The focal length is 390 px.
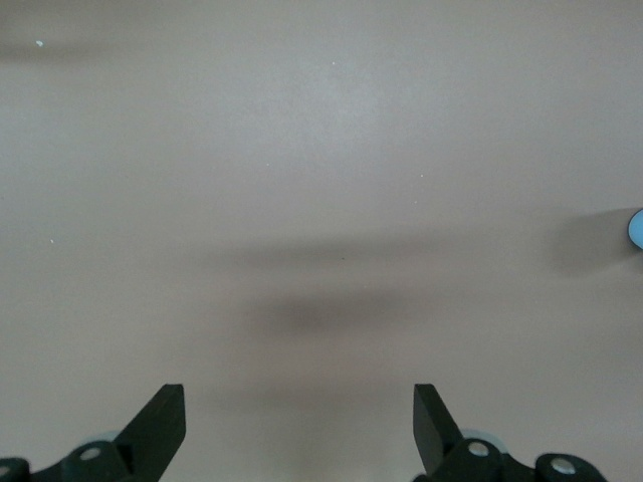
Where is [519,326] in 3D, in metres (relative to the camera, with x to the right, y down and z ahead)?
(0.268, 0.112, 0.531)

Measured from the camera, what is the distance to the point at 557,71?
45.7 centimetres

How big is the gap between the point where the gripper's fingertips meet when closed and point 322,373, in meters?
0.408

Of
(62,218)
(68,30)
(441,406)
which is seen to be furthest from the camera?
(62,218)

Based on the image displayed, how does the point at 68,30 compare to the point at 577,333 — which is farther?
the point at 577,333

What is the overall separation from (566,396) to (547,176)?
31.8cm

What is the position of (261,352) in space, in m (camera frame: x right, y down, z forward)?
(-0.089, 0.152, 0.549)

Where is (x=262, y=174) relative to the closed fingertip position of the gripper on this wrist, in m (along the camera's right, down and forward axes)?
(-0.068, -0.152, 0.329)

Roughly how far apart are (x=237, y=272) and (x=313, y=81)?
262 millimetres

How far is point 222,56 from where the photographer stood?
46.3 cm

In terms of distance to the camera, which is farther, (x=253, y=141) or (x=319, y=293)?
(x=319, y=293)

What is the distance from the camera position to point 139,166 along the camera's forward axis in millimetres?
494

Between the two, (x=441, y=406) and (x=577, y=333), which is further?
(x=577, y=333)

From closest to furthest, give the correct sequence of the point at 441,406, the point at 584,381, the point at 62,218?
the point at 441,406
the point at 62,218
the point at 584,381

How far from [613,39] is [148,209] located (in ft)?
1.966

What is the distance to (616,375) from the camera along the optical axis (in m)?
0.544

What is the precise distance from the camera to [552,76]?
0.459m

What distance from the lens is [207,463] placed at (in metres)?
0.593

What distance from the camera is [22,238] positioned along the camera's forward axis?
520mm

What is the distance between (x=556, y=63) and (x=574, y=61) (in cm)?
2.1

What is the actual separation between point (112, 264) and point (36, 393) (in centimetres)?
24.3

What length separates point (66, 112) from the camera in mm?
481

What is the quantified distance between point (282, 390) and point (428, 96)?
44.1 centimetres

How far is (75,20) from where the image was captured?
45.7cm

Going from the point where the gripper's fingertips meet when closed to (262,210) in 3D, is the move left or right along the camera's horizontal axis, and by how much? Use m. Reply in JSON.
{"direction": "left", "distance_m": 0.070}

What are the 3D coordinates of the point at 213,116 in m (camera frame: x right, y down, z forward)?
(-0.137, -0.158, 0.478)

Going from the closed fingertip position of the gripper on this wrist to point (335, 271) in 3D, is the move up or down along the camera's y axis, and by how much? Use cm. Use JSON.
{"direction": "up", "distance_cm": 2.7}
